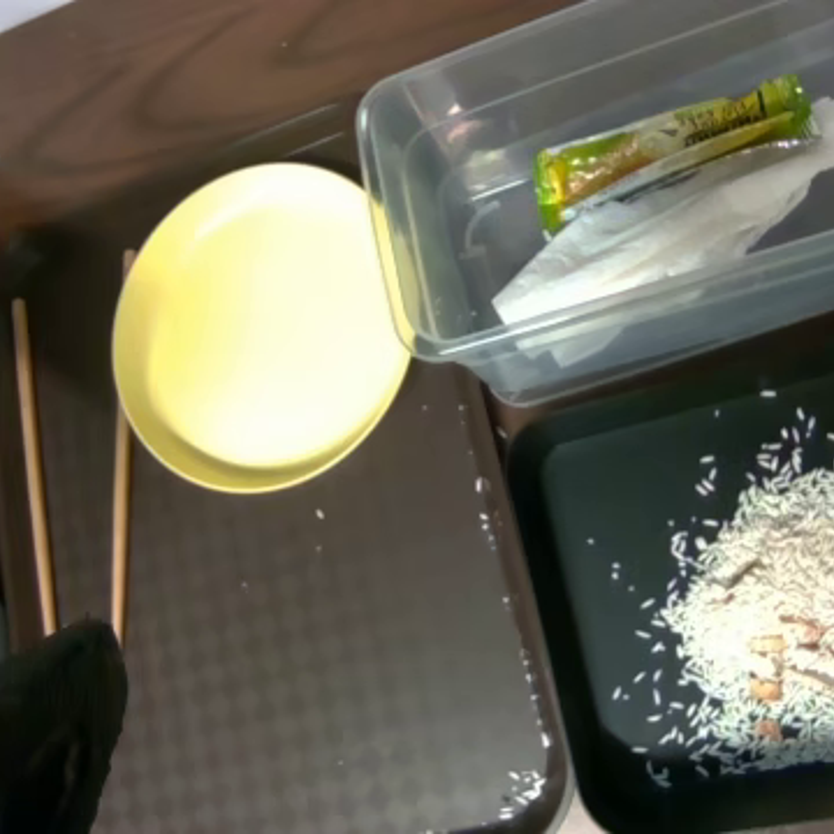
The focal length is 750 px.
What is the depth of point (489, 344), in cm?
28.3
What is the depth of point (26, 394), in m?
0.462
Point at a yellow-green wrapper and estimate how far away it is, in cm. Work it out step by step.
Position in the image: (580, 165)
Opposite edges: (537, 195), (805, 92)
Size in pixels = √((805 - 537)² + (195 - 92)²) = 287 px
Actual size ≈ 13.3 cm
Distance = focal length · actual size / size in pixels = 750 · 13.3 / 287 = 34.8 cm
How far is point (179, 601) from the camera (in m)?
0.418
